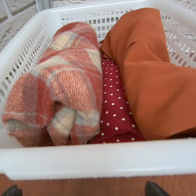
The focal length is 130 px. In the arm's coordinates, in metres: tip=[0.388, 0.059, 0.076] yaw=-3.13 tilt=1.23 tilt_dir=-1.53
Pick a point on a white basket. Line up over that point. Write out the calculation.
White basket: pixel (83, 161)
Going straight down, the gripper lands at: (84, 187)
Gap right in the picture ≈ 0.001 m
Gap up in the picture ≈ 0.008 m
Picture right, in the arm's axes = (cos(yaw), sin(yaw)) = (cos(-3.13), sin(-3.13)) = (-1.000, -0.012)
Picture up, in the arm's axes = (-sin(yaw), cos(yaw)) = (0.012, -1.000)
Move = gap right × picture right + gap up × picture up = 0.001 × (-1.000, -0.012) + 0.008 × (0.012, -1.000) = (-0.001, -0.008) m
Target = tip + move = (0.388, 0.059) + (-0.001, -0.008) = (0.387, 0.051) m
Distance to move = √((-0.001)² + (-0.008)²) = 0.008 m
Lined up before moving (within 0.02 m)? 0.008 < 0.02, so yes
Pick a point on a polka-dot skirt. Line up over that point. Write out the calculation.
Polka-dot skirt: pixel (113, 99)
Going straight down, the gripper lands at: (84, 187)
Gap right in the picture ≈ 0.036 m
Gap up in the picture ≈ 0.100 m
Picture right, in the arm's axes = (cos(yaw), sin(yaw)) = (cos(-3.13), sin(-3.13)) = (-1.000, -0.012)
Picture up, in the arm's axes = (-sin(yaw), cos(yaw)) = (0.012, -1.000)
Move = gap right × picture right + gap up × picture up = 0.036 × (-1.000, -0.012) + 0.100 × (0.012, -1.000) = (-0.035, -0.100) m
Target = tip + move = (0.388, 0.059) + (-0.035, -0.100) = (0.353, -0.041) m
Distance to move = √((-0.035)² + (-0.100)²) = 0.106 m
Lined up before moving (within 0.02 m)? 0.106 ≥ 0.02, so no
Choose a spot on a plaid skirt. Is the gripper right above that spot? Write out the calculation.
Plaid skirt: pixel (62, 85)
Going straight down, the gripper lands at: (84, 187)
Gap right in the picture ≈ -0.014 m
Gap up in the picture ≈ 0.062 m
Picture right, in the arm's axes = (cos(yaw), sin(yaw)) = (cos(-3.13), sin(-3.13)) = (-1.000, -0.012)
Picture up, in the arm's axes = (-sin(yaw), cos(yaw)) = (0.012, -1.000)
Move = gap right × picture right + gap up × picture up = -0.014 × (-1.000, -0.012) + 0.062 × (0.012, -1.000) = (0.015, -0.062) m
Target = tip + move = (0.388, 0.059) + (0.015, -0.062) = (0.403, -0.003) m
Distance to move = √(0.015² + (-0.062)²) = 0.064 m
Lined up (within 0.02 m)? 0.064 ≥ 0.02, so no
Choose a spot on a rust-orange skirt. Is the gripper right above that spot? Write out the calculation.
Rust-orange skirt: pixel (173, 85)
Going straight down, the gripper lands at: (84, 187)
Gap right in the picture ≈ 0.082 m
Gap up in the picture ≈ 0.067 m
Picture right, in the arm's axes = (cos(yaw), sin(yaw)) = (cos(-3.13), sin(-3.13)) = (-1.000, -0.012)
Picture up, in the arm's axes = (-sin(yaw), cos(yaw)) = (0.012, -1.000)
Move = gap right × picture right + gap up × picture up = 0.082 × (-1.000, -0.012) + 0.067 × (0.012, -1.000) = (-0.081, -0.068) m
Target = tip + move = (0.388, 0.059) + (-0.081, -0.068) = (0.307, -0.009) m
Distance to move = √((-0.081)² + (-0.068)²) = 0.106 m
Lined up (within 0.02 m)? 0.106 ≥ 0.02, so no
